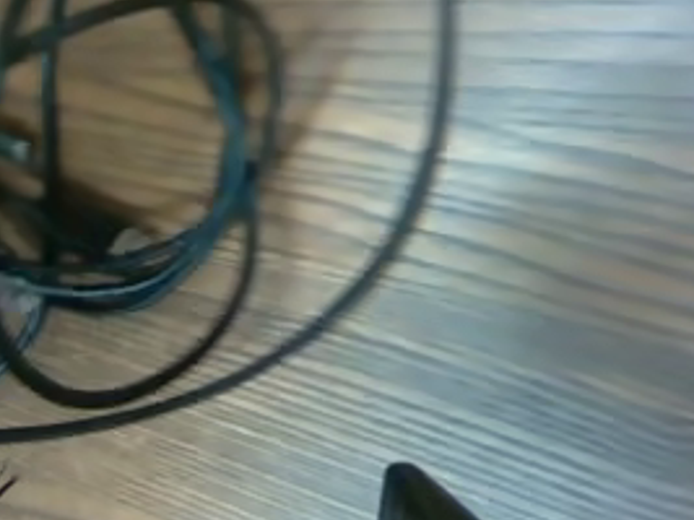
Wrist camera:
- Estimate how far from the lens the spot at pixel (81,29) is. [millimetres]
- 297 millimetres.
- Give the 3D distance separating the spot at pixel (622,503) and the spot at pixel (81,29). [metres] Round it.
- 0.24 metres.
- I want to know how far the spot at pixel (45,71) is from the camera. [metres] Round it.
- 0.30 metres.
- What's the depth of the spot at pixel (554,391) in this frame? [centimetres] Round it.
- 27 centimetres.
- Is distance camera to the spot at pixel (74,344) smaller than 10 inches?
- No.
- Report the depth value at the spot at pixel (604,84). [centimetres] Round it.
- 25 centimetres.
